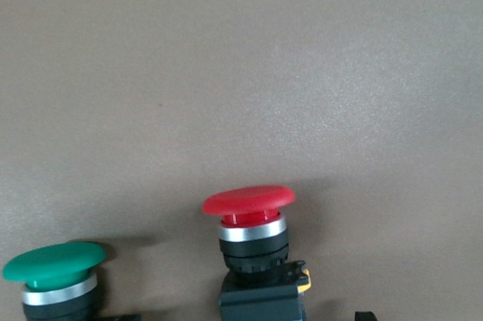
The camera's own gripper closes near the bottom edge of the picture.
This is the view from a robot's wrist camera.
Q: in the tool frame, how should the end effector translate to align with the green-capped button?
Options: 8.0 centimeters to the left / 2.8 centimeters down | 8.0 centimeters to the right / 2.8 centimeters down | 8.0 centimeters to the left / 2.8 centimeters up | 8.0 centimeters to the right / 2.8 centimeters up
8.0 centimeters to the left / 2.8 centimeters up

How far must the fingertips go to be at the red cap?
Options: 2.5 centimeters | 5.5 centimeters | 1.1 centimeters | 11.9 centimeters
5.5 centimeters

